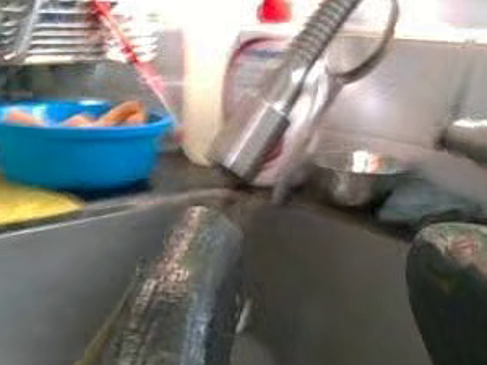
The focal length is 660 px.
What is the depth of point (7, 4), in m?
0.616
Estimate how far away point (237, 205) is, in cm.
57.2
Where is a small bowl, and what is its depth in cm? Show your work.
Position in the image: (354, 180)
Edges: (314, 178), (400, 178)
Size in the image = 400 - 314 = 86 px
Real size ~ 7.1 cm
Depth = focal length * real size / size in the image = 660 * 7.1 / 86 = 54.5 cm
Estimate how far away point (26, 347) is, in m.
0.493
